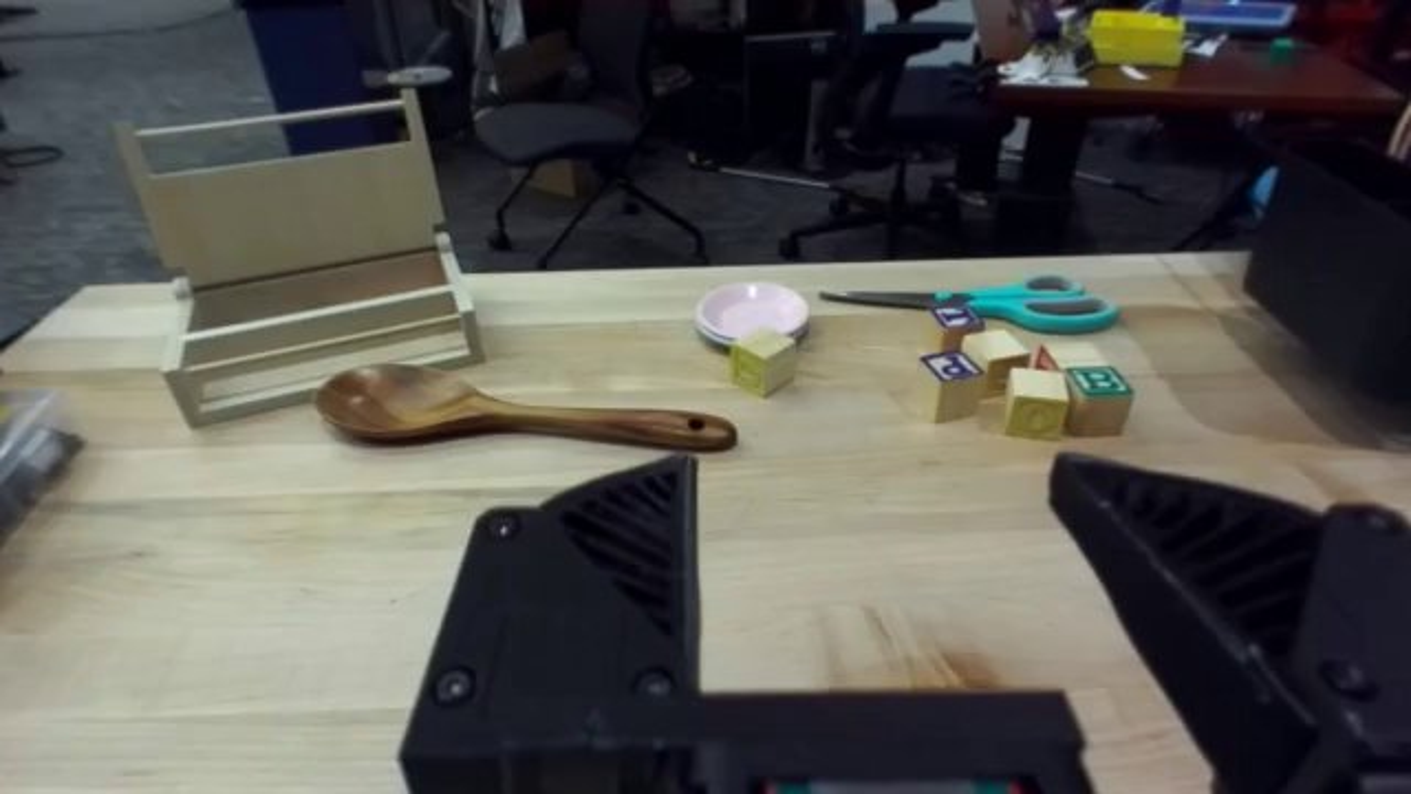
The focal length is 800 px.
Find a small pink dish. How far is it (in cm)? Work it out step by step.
Location: (746, 307)
Edge pixels: (697, 310), (808, 310)
Size in pixels = 808 - 697 = 111 px
Physical size ≈ 7.9 cm
Depth = focal length × physical size / size in pixels = 800 × 7.9 / 111 = 56.9 cm
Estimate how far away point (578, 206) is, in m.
3.087
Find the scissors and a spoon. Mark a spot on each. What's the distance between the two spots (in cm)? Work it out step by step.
Scissors: pixel (1046, 305), depth ≈ 58.5 cm
Spoon: pixel (389, 400), depth ≈ 49.1 cm
Difference across the image ≈ 44.8 cm
Depth difference = 58.5 - 49.1 = 9.4 cm
Total distance = √(difference across the image² + depth difference²) = √(44.8² + 9.4²) = 45.8 cm
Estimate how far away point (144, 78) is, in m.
4.925
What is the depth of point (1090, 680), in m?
0.340
